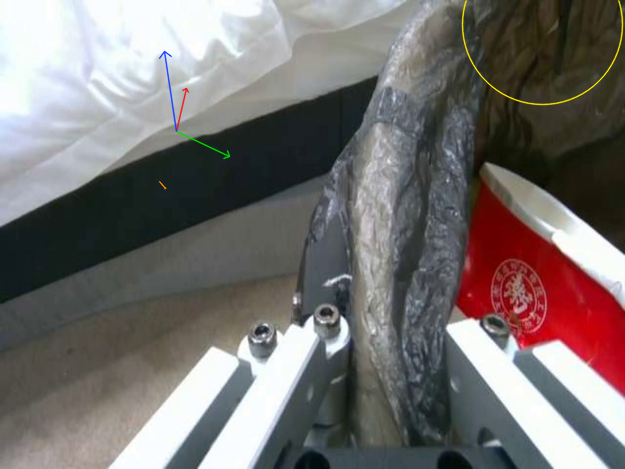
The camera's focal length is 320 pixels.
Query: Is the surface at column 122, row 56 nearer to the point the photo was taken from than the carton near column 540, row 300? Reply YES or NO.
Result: NO.
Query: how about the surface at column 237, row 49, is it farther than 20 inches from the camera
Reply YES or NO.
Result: NO.
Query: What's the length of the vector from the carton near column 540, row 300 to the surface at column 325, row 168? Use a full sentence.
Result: The direct distance between the carton near column 540, row 300 and the surface at column 325, row 168 works out to 17.9 inches.
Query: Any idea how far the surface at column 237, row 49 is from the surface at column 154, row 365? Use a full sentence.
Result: The distance of the surface at column 237, row 49 from the surface at column 154, row 365 is about 18.5 inches.
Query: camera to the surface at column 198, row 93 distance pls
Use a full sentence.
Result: The surface at column 198, row 93 lies at roughly 15.5 inches from the camera.
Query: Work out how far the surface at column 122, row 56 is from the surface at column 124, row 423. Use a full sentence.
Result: The actual distance between the surface at column 122, row 56 and the surface at column 124, row 423 is close to 17.8 inches.
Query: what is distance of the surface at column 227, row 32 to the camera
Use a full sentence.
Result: The depth of the surface at column 227, row 32 is 14.3 inches.
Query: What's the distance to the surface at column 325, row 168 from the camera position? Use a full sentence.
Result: The surface at column 325, row 168 is at a depth of 23.9 inches.
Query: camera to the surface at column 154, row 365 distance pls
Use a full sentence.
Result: Looking through the camera, the surface at column 154, row 365 is about 23.7 inches away.
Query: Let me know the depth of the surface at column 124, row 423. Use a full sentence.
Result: Measured from the camera, the surface at column 124, row 423 is 21.4 inches away.
